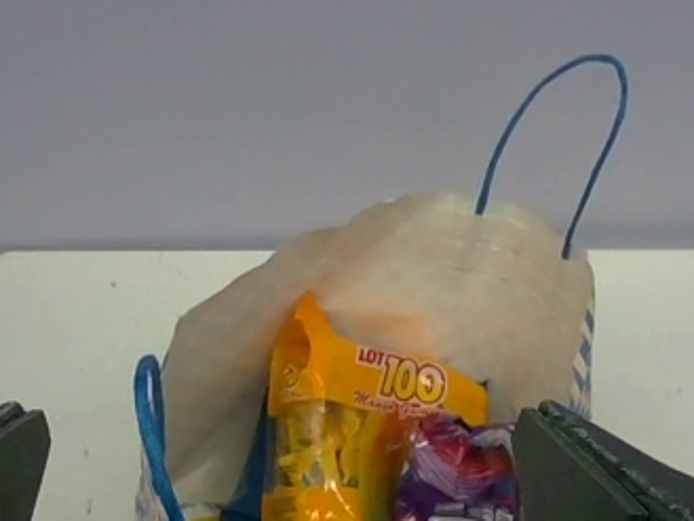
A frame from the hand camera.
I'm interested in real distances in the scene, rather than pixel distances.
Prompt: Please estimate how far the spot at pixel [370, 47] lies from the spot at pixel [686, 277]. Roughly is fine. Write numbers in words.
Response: Thirty-nine centimetres

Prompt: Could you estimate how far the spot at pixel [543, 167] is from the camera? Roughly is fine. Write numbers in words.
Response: Seventy-five centimetres

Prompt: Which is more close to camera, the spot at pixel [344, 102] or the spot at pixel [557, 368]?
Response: The spot at pixel [557, 368]

